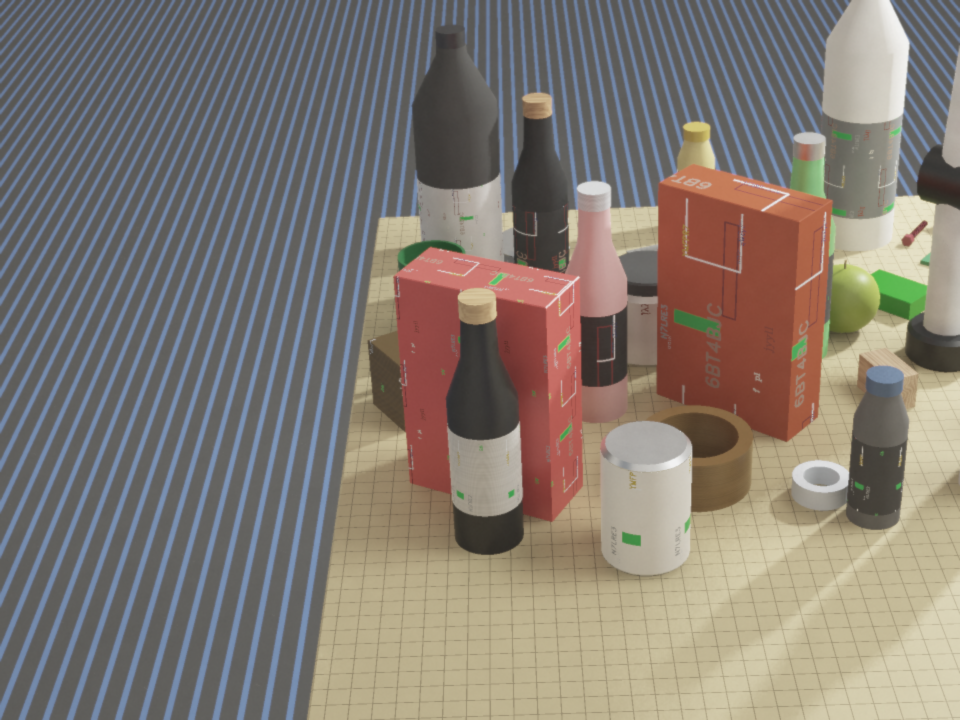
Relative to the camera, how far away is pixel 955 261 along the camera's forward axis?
1.55 m

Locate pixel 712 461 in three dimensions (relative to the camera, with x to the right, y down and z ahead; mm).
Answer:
(200, 87, 1388)

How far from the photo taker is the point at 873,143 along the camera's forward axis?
1.78m

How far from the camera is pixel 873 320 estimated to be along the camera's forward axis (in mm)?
1695

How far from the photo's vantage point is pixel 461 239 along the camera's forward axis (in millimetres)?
1686

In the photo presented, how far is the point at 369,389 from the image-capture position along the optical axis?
1.62 meters

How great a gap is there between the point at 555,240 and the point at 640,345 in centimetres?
17.2

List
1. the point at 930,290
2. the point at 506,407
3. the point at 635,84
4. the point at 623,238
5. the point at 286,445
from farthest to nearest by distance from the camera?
the point at 635,84 → the point at 286,445 → the point at 623,238 → the point at 930,290 → the point at 506,407

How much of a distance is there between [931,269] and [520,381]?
477 mm

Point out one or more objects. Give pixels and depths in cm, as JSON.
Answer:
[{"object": "bottle", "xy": [600, 308], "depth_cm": 148.2}]

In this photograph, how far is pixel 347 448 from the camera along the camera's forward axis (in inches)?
59.99

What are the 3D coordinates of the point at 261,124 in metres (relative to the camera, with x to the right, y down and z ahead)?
(-0.601, -0.647, 4.426)

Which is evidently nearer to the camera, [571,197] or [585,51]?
[571,197]

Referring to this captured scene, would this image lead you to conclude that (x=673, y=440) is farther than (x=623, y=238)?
No

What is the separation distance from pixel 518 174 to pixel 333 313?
69.63 inches

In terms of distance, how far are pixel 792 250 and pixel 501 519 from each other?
346 millimetres

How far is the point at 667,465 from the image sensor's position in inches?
50.29

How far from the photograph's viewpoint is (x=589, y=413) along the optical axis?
153.9 cm
